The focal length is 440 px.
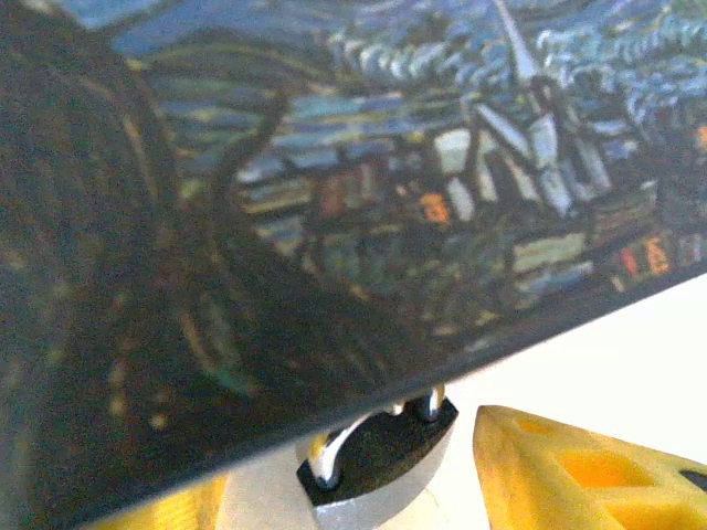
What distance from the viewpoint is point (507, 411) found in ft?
0.28

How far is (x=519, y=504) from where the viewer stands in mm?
70

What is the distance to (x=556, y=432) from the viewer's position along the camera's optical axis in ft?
0.25

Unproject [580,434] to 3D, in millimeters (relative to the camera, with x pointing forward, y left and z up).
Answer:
(74, -40, -29)

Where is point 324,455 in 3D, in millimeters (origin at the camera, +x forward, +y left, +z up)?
(93, 5, -41)

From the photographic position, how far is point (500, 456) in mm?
77

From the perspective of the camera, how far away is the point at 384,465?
0.317ft

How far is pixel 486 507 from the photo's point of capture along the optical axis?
0.286 ft

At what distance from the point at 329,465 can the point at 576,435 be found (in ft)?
0.16

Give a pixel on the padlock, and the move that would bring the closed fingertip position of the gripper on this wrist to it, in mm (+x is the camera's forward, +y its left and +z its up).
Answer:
(380,451), offset (5, -7, -7)

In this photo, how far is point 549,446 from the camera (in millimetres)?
70

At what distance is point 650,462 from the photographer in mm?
65
